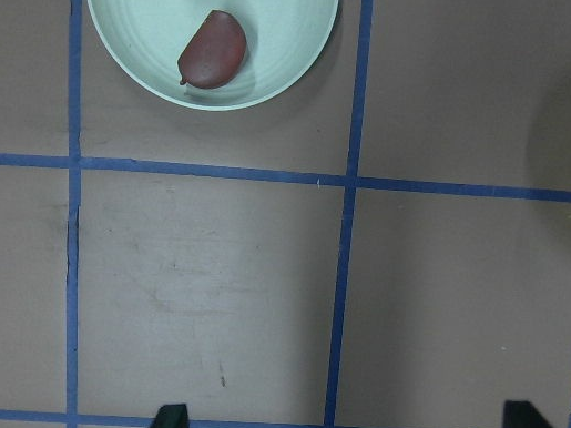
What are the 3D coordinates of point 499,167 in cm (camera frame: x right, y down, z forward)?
(19.3, -4.2, 45.7)

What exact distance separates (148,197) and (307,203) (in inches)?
5.57

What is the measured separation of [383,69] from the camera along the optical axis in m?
0.446

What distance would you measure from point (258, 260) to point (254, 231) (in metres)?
0.027

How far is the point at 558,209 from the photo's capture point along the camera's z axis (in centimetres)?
46.2

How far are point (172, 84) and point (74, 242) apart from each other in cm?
16.5

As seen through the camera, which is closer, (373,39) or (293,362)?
(373,39)

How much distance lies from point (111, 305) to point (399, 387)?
11.02 inches

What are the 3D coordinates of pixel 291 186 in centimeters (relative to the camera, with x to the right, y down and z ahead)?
(0.5, -2.4, 45.8)

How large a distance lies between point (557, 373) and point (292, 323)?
0.859 feet

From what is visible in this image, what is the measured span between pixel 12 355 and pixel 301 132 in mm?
332

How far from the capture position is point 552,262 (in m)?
0.468

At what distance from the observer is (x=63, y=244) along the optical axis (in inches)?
18.22

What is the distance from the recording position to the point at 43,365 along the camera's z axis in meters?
0.477

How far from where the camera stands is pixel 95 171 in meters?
0.456

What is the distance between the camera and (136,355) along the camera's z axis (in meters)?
0.476

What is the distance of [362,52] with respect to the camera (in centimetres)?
44.5

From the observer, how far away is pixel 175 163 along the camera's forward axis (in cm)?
45.6

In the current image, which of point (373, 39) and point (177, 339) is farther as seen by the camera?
point (177, 339)

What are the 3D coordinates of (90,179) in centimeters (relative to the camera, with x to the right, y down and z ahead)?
(-17.1, -3.0, 45.6)

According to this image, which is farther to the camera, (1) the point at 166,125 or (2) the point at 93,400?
(2) the point at 93,400
